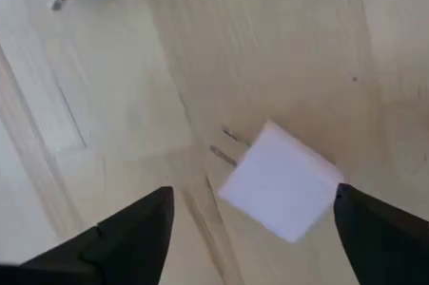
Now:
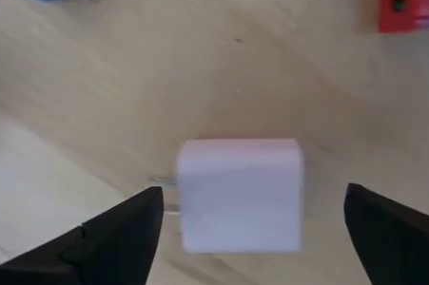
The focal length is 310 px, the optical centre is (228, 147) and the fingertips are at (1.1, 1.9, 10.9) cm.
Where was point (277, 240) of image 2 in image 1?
[287, 228]
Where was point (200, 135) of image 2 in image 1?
[281, 122]
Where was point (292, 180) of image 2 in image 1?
[322, 195]
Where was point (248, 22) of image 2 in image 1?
[371, 74]
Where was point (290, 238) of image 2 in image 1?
[296, 232]
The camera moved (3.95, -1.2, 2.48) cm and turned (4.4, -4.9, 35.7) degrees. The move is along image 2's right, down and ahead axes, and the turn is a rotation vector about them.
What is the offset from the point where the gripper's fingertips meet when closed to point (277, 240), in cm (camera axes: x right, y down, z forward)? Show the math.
Match in image 1: (287, 228)
Lens distortion: small
With the camera's turn undone = (287, 228) rotated by (-4.4, 4.9, -35.7) degrees = (360, 194)
Disparity in x = 360 − 277 = 83 px
Pixels from centre = 360 − 228 = 132 px
Depth = (focal length × move right − pixels from centre × move ahead) / disparity = (310 × 3.95 − 132 × 2.48) / 83 = (1224.5 − 327.36) / 83 = 897.14 / 83 = 10.8 cm
Right of the camera = (x − centre x) × depth / focal length = (277 − 228) × 10.8 / 310 = 1.7 cm
Down from the camera = (y − centre y) × depth / focal length = (240 − 147) × 10.8 / 310 = 3.2 cm
Offset = (right, down, depth) − fingertips = (1.7, 3.2, 10.8) − (1.1, 1.9, 10.9) = (0.6, 1.3, -0.1) cm
Between the fingers? maybe
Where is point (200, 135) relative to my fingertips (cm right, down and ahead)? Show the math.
Match in image 1: (281, 122)
Lens distortion: small
With the camera's turn undone = (281, 122) rotated by (-4.4, 4.9, -35.7) degrees = (289, 110)
Disparity in x = 289 − 200 = 89 px
Pixels from centre = 289 − 228 = 61 px
Depth = (focal length × move right − pixels from centre × move ahead) / disparity = (310 × 3.95 − 61 × 2.48) / 89 = (1224.5 − 151.28) / 89 = 1073.22 / 89 = 12.1 cm
Right of the camera = (x − centre x) × depth / focal length = (200 − 228) × 12.1 / 310 = -1.1 cm
Down from the camera = (y − centre y) × depth / focal length = (135 − 147) × 12.1 / 310 = -0.5 cm
Offset = (right, down, depth) − fingertips = (-1.1, -0.5, 12.1) − (1.1, 1.9, 10.9) = (-2.2, -2.4, 1.2) cm
Between the fingers? no
